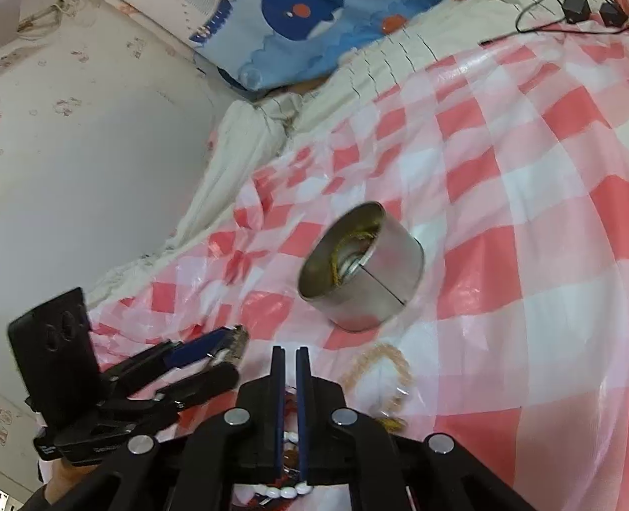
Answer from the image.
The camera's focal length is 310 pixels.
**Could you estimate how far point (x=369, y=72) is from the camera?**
That's 66.0 cm.

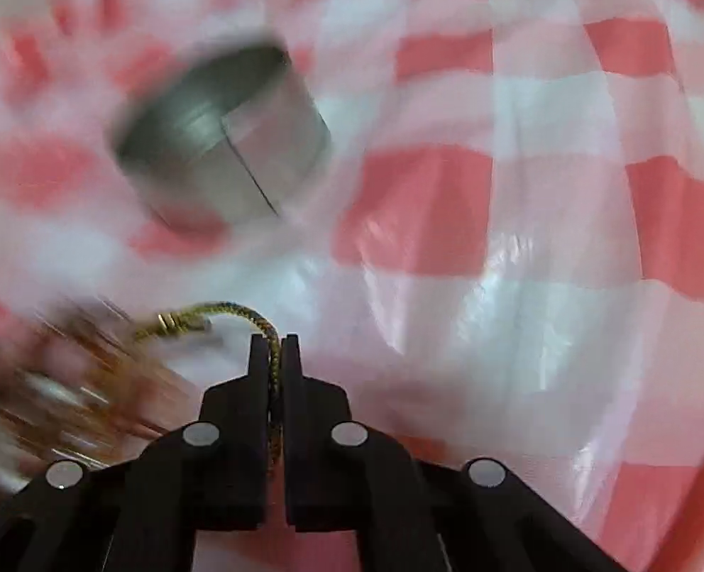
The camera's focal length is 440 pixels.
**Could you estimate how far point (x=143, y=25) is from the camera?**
That's 32.1 cm.

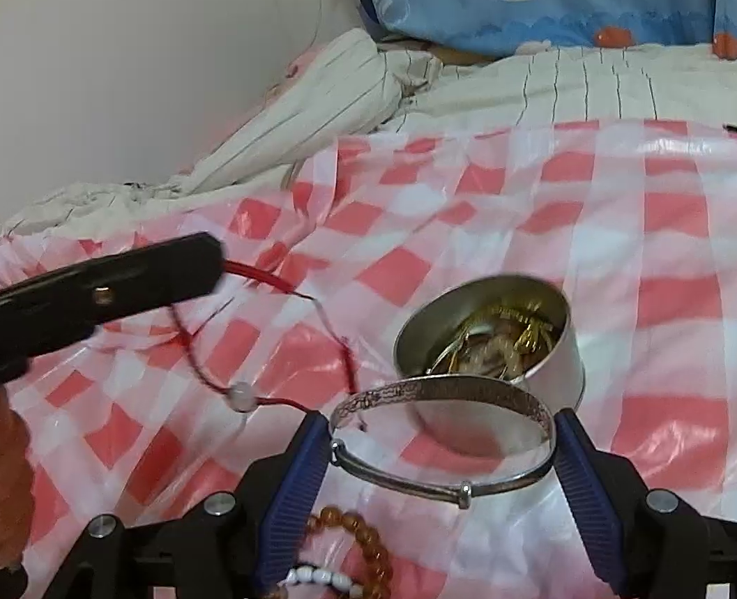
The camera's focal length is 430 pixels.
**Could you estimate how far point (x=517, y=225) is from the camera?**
That's 36.2 cm.

